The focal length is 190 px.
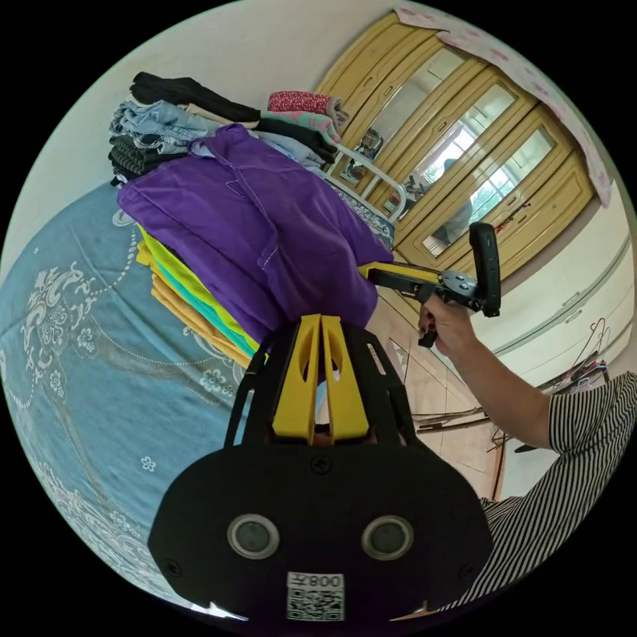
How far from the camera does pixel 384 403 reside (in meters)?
0.070

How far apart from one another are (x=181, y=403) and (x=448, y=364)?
2.339 metres

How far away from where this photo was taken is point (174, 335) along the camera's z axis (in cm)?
27.2

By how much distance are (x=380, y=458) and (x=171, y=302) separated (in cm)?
37.1

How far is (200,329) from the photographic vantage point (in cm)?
28.5

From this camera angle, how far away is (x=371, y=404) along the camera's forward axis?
0.230 feet

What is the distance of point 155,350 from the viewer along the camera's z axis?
245 millimetres

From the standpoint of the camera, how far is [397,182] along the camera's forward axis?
821mm

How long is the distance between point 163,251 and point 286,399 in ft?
0.955

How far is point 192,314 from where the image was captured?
0.914ft

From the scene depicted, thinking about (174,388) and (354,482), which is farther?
(174,388)

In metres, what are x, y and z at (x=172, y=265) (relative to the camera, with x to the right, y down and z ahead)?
(-0.214, -0.084, 0.212)

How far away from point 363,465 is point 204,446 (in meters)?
0.303

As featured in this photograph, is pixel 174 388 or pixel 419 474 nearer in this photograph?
pixel 419 474

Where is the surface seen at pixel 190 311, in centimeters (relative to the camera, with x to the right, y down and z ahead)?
(-22.6, -2.1, 27.8)

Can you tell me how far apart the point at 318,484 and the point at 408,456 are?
2.9cm

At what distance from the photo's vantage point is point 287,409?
0.226ft

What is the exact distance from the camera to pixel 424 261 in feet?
3.990

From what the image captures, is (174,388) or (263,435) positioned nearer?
(263,435)

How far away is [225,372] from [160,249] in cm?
22.7

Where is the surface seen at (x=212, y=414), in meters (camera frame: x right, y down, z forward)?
(-0.174, 0.145, 0.250)
